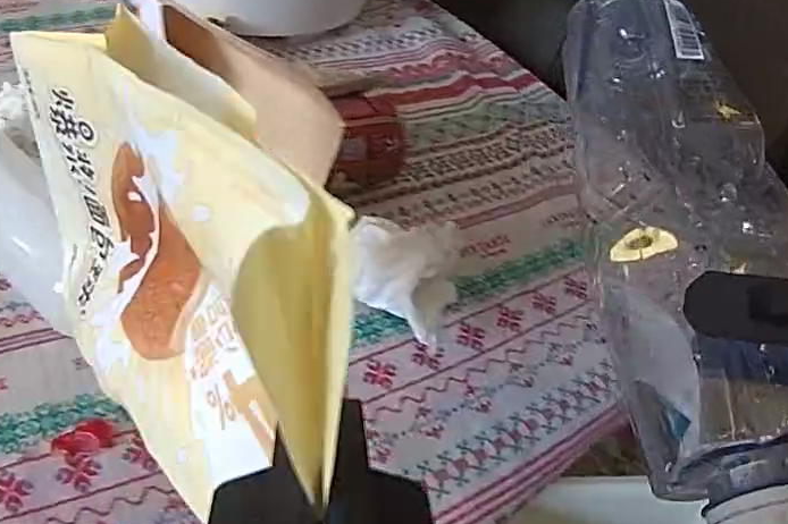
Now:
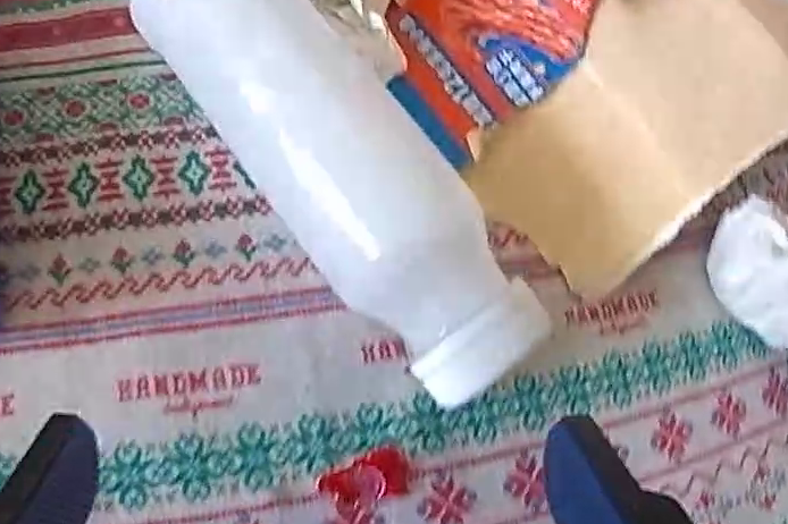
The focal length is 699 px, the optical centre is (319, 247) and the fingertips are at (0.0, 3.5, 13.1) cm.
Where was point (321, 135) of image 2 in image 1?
[31, 230]
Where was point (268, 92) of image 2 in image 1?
out of view
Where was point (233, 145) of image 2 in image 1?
out of view
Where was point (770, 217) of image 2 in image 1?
[378, 227]
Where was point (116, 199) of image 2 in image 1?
out of view
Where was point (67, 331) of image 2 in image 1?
out of view
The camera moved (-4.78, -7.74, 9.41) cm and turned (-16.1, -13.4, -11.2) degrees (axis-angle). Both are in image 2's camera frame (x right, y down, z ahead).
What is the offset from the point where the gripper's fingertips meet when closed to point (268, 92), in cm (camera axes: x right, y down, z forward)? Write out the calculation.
Match in image 1: out of view, so can't triangulate
Depth by eye ~ 18.6 cm
Right of the camera = (x - centre x) * depth / focal length = (268 - 319) * 18.6 / 699 = -1.4 cm
Down from the camera = (y - centre y) * depth / focal length = (92 - 247) * 18.6 / 699 = -4.1 cm
Offset = (right, down, depth) - fingertips = (-1.4, -4.1, 18.6) - (0.0, 3.5, 13.1) = (-1.4, -7.6, 5.5) cm
Would the fingertips close on that exact spot? no
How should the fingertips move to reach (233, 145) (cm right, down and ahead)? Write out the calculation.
Match in image 1: out of view, so can't triangulate
Depth by eye ~ 19.7 cm
Right of the camera = (x - centre x) * depth / focal length = (233 - 319) * 19.7 / 699 = -2.4 cm
Down from the camera = (y - centre y) * depth / focal length = (145 - 247) * 19.7 / 699 = -2.9 cm
Offset = (right, down, depth) - fingertips = (-2.4, -2.9, 19.7) - (0.0, 3.5, 13.1) = (-2.4, -6.4, 6.6) cm
Would the fingertips close on that exact spot? no
